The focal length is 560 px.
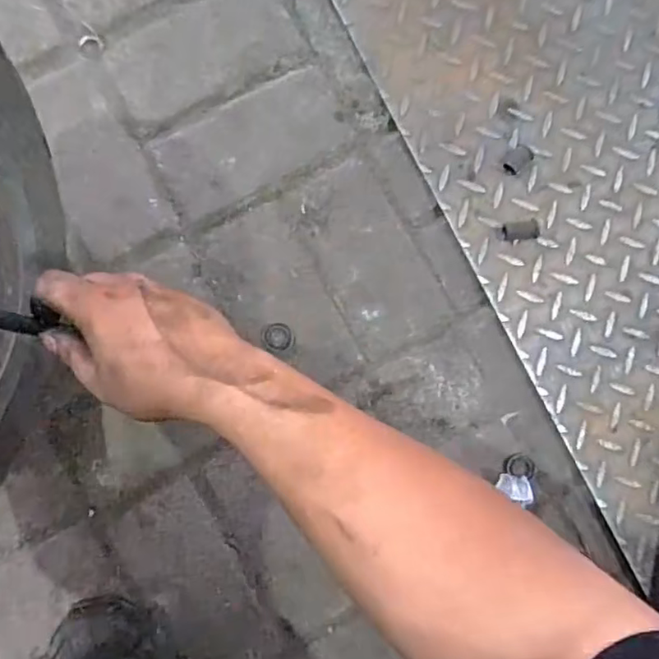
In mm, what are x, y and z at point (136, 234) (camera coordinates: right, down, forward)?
(-199, -98, 568)

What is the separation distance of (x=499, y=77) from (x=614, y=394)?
35.4 centimetres

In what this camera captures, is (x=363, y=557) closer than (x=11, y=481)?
Yes

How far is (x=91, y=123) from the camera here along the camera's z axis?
22.12 inches

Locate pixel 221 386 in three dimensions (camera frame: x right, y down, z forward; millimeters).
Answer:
(-60, 32, 307)

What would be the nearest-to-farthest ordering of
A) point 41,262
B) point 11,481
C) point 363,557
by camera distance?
point 363,557
point 41,262
point 11,481

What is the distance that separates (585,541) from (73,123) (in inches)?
26.94

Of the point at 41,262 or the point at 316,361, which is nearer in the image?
the point at 41,262

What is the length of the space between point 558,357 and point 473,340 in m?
0.09

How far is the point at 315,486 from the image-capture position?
292 mm

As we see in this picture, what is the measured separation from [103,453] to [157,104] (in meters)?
0.36

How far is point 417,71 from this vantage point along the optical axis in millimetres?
591

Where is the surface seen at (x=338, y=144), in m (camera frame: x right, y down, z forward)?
(0.010, -0.199, 0.598)

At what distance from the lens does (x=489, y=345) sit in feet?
1.96

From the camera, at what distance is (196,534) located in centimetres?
56.3

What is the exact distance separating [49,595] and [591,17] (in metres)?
0.82

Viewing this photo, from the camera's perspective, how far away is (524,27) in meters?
0.59

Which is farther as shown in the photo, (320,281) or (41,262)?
(320,281)

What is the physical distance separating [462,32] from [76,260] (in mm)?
464

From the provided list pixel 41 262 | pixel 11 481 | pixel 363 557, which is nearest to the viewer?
pixel 363 557

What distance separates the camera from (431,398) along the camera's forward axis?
0.60 metres

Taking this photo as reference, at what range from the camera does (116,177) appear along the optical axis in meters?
0.57

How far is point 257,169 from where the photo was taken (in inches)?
23.12
